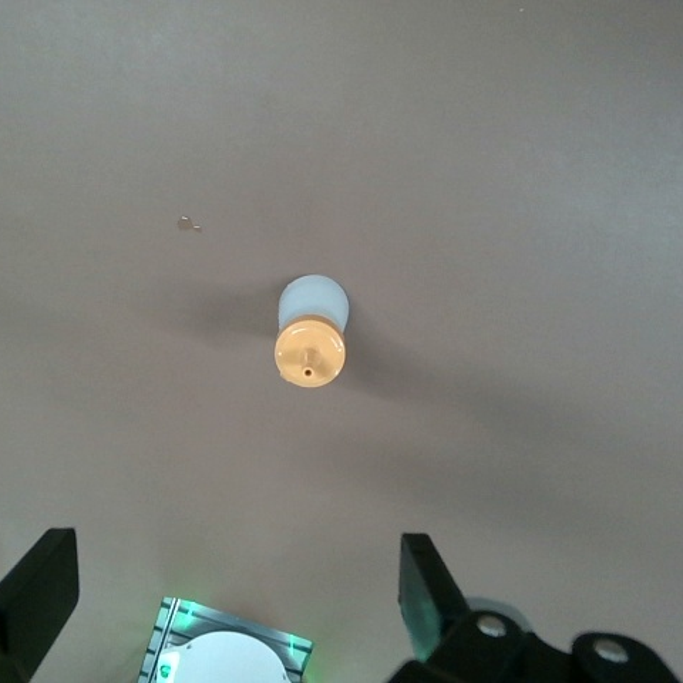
Test item: indicate whether the bottle at <313, 333> is located left or right of the gripper. Tell me briefly. The bottle at <313, 333>? right.
how far ahead of the gripper tips is the bottle at <313, 333> along its axis
Tell me briefly. Still 0.251 m.
In the gripper's frame, what's the up/down move from the current aim to the bottle at <313, 333>? Tell me briefly. Nudge it 0.039 m up.
